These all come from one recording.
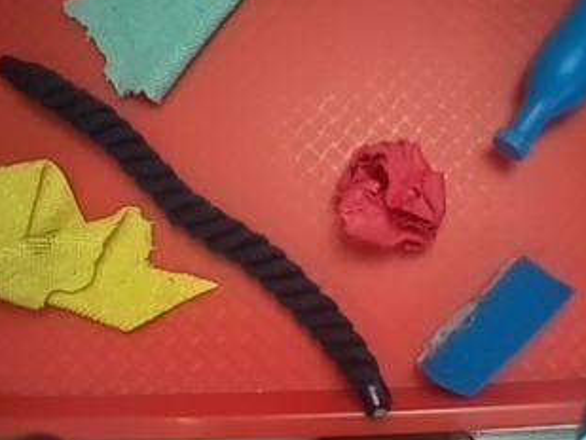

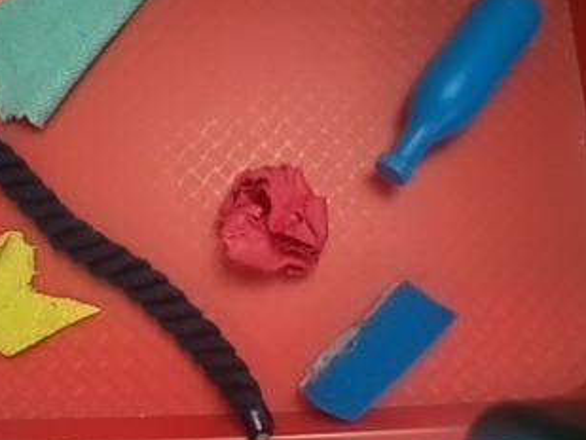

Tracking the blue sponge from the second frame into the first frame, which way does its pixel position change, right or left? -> Right
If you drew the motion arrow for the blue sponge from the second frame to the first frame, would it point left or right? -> Right
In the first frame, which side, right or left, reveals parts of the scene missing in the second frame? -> Left
